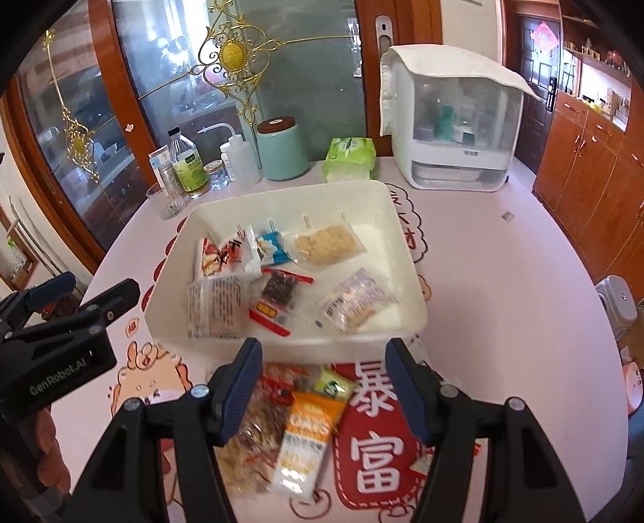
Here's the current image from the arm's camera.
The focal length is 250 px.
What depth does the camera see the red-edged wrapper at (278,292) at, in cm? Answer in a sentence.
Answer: The estimated depth of the red-edged wrapper at (278,292) from the camera is 32.0 centimeters.
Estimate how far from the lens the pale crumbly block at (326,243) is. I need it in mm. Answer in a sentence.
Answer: The range from the camera to the pale crumbly block at (326,243) is 352 millimeters.
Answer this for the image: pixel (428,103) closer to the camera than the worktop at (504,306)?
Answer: No.
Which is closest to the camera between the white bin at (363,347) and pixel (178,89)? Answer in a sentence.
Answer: Between pixel (178,89) and the white bin at (363,347), the nearer to the camera turns out to be the white bin at (363,347).
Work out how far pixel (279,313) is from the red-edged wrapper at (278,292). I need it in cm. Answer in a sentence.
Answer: Between pixel (279,313) and the red-edged wrapper at (278,292), the distance is 2.9 centimeters.
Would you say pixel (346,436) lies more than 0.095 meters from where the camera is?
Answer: Yes.
